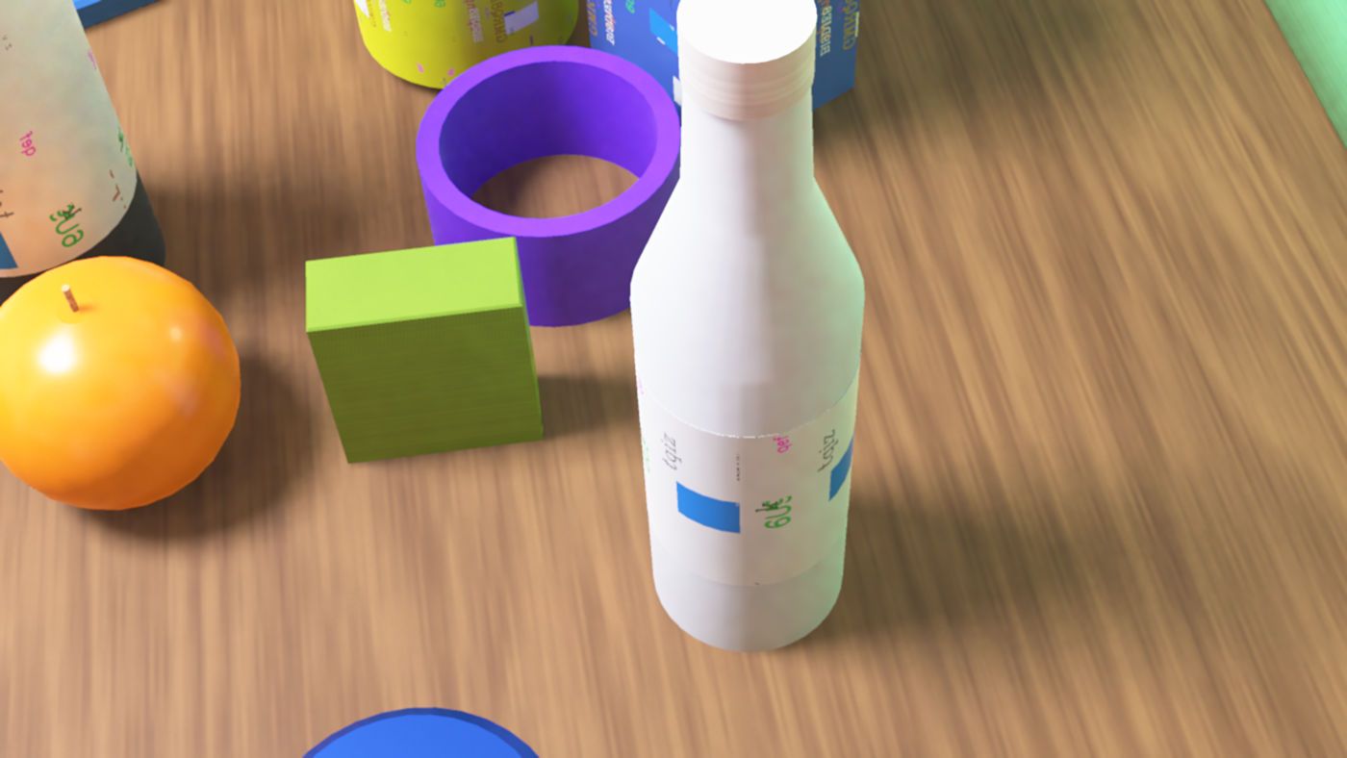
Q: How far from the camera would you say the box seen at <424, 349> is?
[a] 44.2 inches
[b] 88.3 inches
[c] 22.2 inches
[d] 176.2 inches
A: c
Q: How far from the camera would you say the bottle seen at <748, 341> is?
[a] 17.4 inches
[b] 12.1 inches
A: a
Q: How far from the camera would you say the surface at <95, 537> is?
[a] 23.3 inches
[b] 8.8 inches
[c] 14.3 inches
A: a
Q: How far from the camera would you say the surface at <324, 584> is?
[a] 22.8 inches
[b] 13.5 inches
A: a
